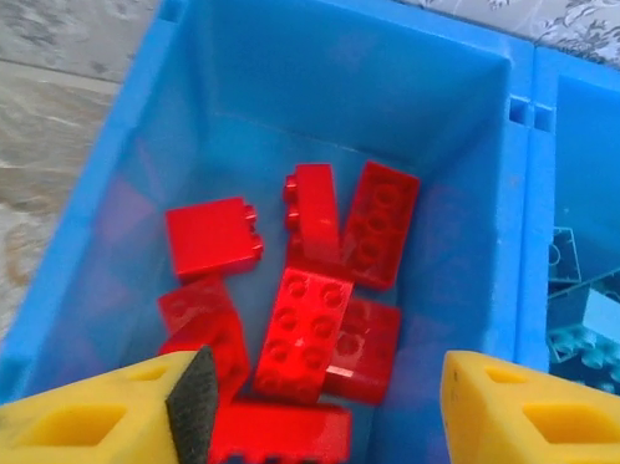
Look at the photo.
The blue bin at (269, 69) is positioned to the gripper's left.
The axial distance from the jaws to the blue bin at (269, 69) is 18 cm.
